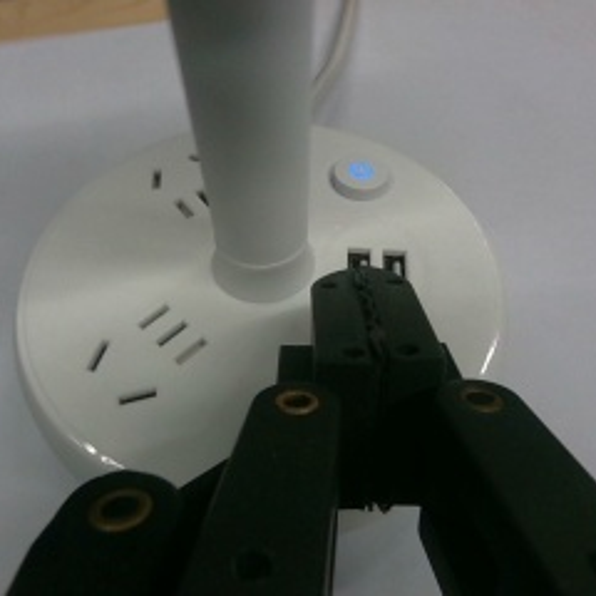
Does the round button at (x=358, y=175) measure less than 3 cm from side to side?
Yes

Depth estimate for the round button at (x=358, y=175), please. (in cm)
It's 14.7 cm away.

